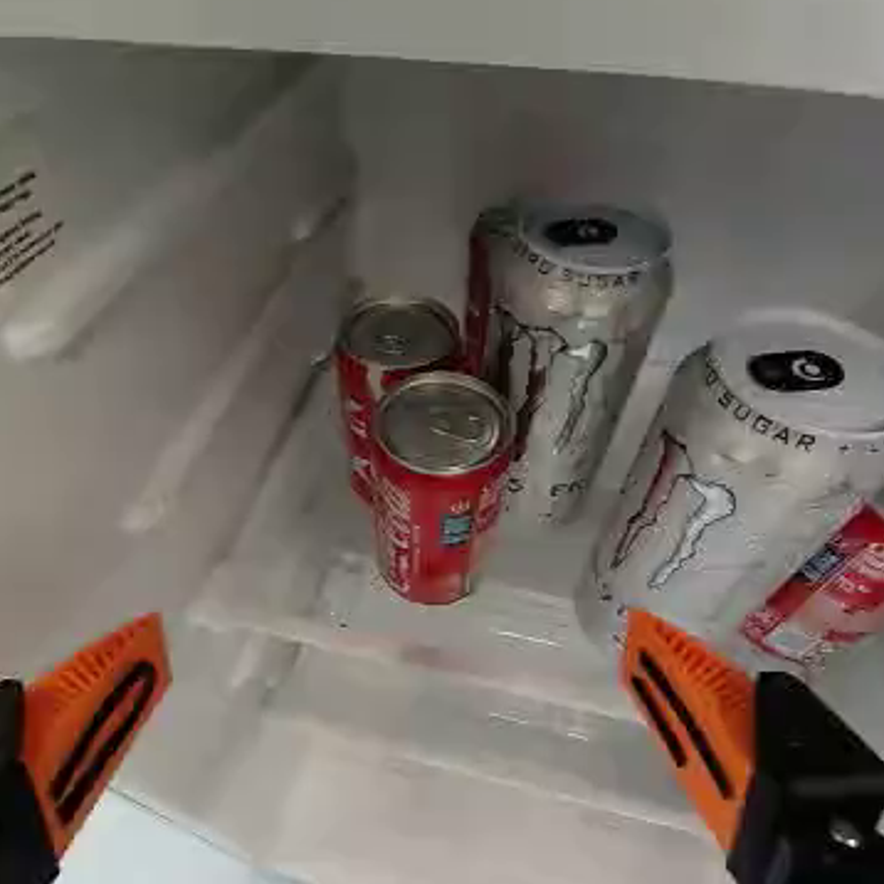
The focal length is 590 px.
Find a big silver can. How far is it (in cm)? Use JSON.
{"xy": [783, 418], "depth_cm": 15.6}
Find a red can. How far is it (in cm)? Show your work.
Location: (445, 430)
Endpoints: (379, 488), (502, 488)
Size in pixels = 502 - 379 = 123 px
Physical size ≈ 4.8 cm
Distance = focal length × physical size / size in pixels = 590 × 4.8 / 123 = 23.0 cm
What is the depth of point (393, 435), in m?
0.223
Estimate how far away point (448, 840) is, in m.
0.547
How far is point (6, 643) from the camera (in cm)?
18.1
